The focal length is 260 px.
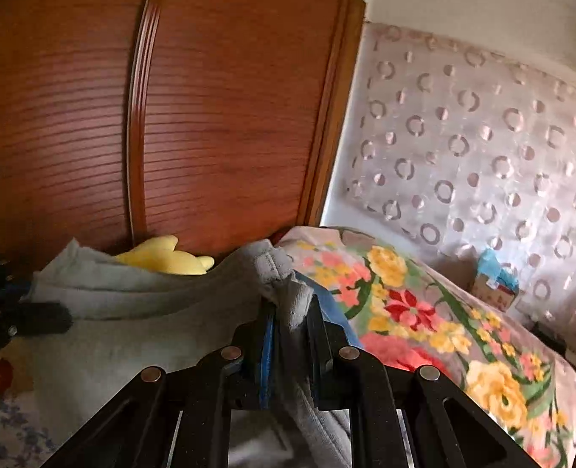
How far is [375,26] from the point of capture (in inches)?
58.46

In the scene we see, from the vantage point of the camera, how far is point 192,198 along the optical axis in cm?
72.1

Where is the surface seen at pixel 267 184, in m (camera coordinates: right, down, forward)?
(-0.072, -0.175, 0.918)

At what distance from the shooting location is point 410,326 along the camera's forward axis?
727mm

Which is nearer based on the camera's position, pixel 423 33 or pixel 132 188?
pixel 132 188

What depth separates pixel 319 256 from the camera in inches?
35.12

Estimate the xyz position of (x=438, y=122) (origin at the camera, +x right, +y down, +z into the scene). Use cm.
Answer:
(99.3, -74.1, 142.8)

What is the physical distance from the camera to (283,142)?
88.2 centimetres

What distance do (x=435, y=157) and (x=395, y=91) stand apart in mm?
556

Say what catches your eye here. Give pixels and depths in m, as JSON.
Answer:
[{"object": "floral bed", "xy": [439, 331], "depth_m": 0.720}]

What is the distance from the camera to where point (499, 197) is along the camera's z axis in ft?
4.112

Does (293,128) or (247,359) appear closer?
(247,359)

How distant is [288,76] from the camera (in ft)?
2.480

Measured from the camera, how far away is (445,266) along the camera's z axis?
1.603m

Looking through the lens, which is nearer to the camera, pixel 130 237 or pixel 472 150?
pixel 130 237

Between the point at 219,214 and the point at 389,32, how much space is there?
72.81 inches

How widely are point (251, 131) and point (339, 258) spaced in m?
0.519

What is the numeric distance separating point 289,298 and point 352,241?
97.7 centimetres
